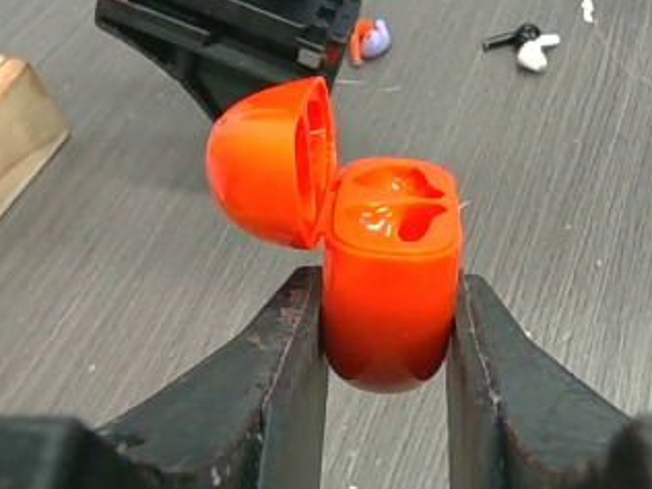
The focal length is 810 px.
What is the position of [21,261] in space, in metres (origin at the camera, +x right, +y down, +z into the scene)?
(-0.149, 0.008, 0.412)

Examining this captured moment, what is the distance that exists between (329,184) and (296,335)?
0.028 metres

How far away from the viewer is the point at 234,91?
0.357 meters

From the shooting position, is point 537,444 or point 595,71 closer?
point 537,444

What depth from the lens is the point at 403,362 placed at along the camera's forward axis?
0.397 ft

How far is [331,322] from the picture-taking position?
122mm

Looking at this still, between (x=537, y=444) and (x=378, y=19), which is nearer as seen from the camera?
(x=537, y=444)

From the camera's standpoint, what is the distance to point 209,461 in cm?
6.3

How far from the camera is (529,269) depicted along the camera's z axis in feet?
1.164

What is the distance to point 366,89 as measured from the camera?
17.64 inches

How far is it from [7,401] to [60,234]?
92 mm

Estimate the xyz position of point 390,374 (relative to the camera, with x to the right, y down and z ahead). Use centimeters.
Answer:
(1.0, 1.9, 12.3)

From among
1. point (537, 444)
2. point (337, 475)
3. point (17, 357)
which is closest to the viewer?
point (537, 444)

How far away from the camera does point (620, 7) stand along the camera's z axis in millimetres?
455

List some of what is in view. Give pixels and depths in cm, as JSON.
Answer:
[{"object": "orange-red charging case", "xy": [393, 277], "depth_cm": 11.3}]

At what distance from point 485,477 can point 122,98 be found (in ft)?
1.427

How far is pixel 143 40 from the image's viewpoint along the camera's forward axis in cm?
34.1

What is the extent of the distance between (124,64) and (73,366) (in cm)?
21.0
